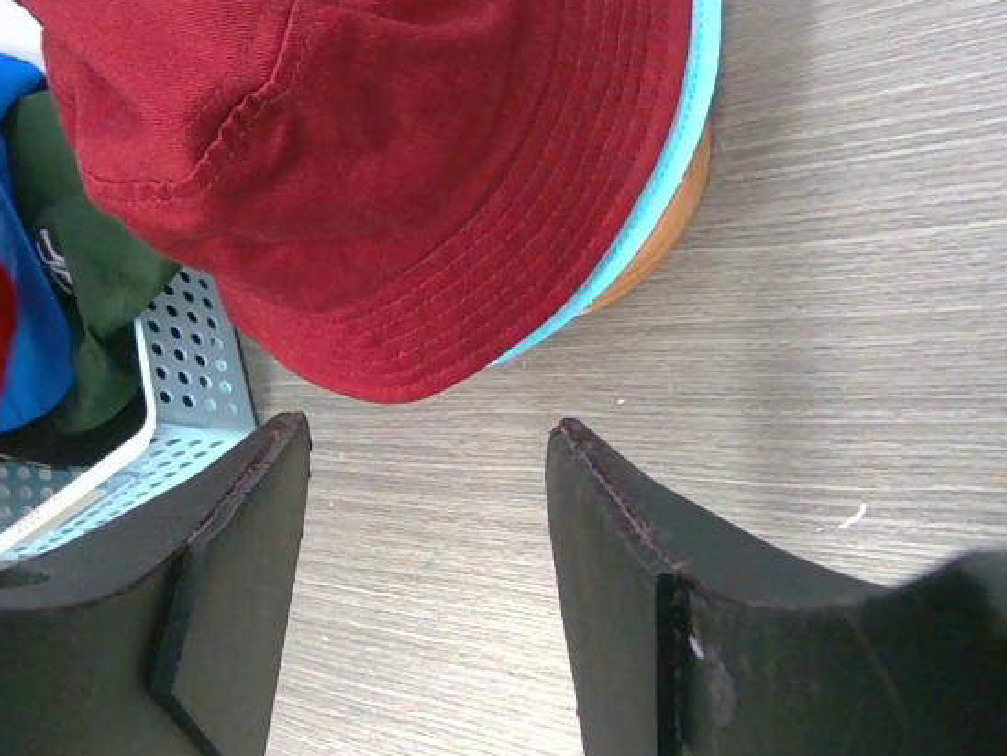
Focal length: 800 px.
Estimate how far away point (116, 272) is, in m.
0.417
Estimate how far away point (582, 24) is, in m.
0.236
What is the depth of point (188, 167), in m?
0.187
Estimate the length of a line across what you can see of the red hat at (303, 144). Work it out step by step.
True size ≈ 17.6 cm
Endpoints: (74, 144), (663, 144)
Size in pixels = 663 − 74 = 589 px
